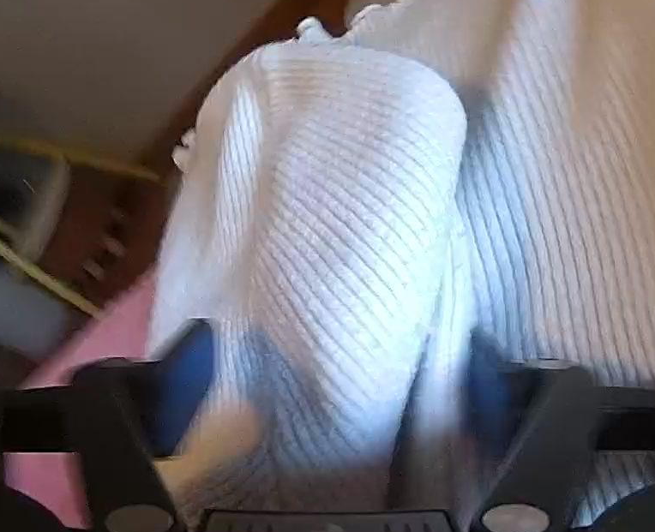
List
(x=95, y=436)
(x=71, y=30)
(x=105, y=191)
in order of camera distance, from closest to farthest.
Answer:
(x=95, y=436) → (x=71, y=30) → (x=105, y=191)

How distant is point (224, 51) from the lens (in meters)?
1.675

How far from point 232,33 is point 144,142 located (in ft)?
1.556

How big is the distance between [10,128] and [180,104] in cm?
56.2

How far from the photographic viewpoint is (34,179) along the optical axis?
6.169 ft

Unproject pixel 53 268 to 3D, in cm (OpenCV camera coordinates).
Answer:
(-80.0, 2.2, 175.4)

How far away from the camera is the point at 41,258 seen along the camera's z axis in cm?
172.4

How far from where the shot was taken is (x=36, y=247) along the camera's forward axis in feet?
5.533

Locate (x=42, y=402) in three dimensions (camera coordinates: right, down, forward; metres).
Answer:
(-0.042, 0.021, 0.086)

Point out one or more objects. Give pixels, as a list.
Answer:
- white garment (618, 137)

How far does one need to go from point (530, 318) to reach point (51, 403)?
0.095 metres

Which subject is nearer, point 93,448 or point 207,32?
point 93,448

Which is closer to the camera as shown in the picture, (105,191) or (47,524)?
(47,524)

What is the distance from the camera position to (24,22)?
1.522 meters

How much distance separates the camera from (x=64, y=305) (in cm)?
197.9

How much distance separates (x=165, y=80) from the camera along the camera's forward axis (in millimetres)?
1730

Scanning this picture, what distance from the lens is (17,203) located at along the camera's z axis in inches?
74.63

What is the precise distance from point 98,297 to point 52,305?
188 mm
